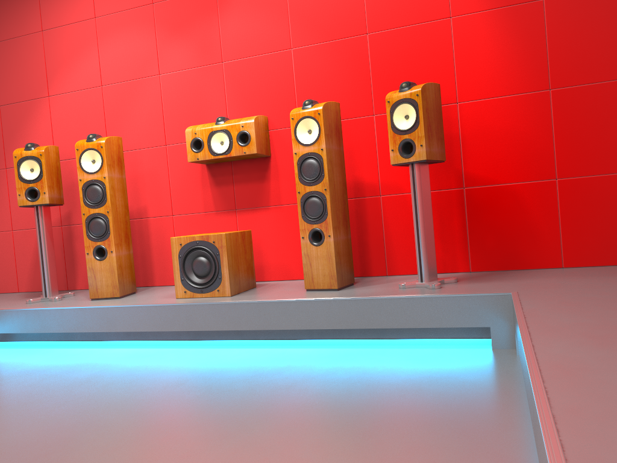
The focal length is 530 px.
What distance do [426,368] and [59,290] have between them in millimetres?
3134

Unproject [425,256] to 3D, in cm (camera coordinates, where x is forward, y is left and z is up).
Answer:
(275, -60, -13)

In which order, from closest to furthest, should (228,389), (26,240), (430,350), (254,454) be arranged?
(254,454) < (228,389) < (430,350) < (26,240)

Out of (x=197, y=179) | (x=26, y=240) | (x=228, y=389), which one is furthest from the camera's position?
(x=26, y=240)

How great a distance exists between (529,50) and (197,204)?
2.30 m

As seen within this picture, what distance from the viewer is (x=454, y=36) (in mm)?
3127

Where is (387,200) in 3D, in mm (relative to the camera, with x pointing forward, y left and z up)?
(3304, -490, 192)

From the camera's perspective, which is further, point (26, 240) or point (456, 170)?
point (26, 240)

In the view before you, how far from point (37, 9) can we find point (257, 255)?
8.51 ft

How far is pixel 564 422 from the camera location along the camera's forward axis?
975 millimetres

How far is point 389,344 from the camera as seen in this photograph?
2.64 meters

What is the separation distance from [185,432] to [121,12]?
3219mm

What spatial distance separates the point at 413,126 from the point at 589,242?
1216 millimetres

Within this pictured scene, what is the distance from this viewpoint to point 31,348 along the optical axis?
328cm

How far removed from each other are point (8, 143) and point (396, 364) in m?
3.63

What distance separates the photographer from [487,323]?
2.40m

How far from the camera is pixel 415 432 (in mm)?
1581

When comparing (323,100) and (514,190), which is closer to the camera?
(514,190)

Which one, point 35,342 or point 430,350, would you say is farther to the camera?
point 35,342

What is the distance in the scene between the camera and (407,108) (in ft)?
8.87

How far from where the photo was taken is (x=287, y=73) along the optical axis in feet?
11.4

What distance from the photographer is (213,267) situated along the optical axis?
303 centimetres

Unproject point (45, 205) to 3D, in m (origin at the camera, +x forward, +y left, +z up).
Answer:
(3.61, 1.77, 0.17)
